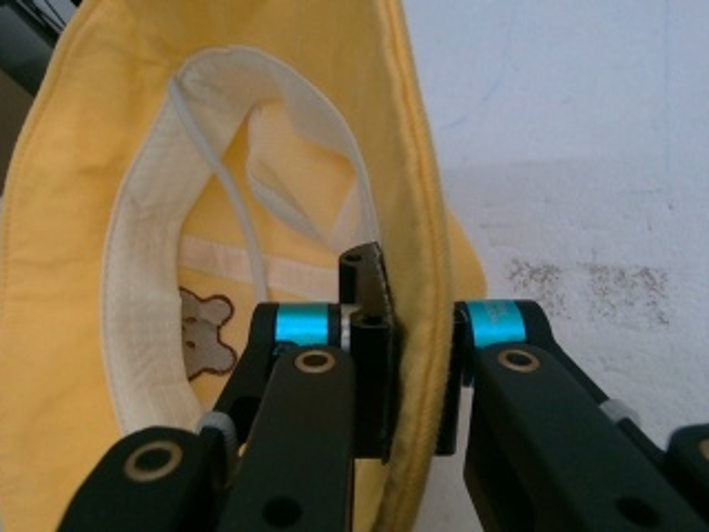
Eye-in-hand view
Do you think the spot at pixel [628, 138] or the spot at pixel [470, 65] is closer to the camera? The spot at pixel [628, 138].
Compared with the spot at pixel [481, 151], is the spot at pixel [619, 375] farther from the camera? Return a boolean. False
Is it the spot at pixel [419, 156] or the spot at pixel [422, 25] that's farther from the camera? The spot at pixel [422, 25].
Please give distance of the spot at pixel [628, 138] from the spot at pixel [481, 151]. 6.0 cm.
What's the depth of the spot at pixel [705, 171] in this frame? 17.1 cm.
From the spot at pixel [419, 156], how far is the spot at pixel [619, 375]? 10.8 cm.
From the spot at pixel [470, 65], how far is the spot at pixel [705, 171]? 13.8 cm.
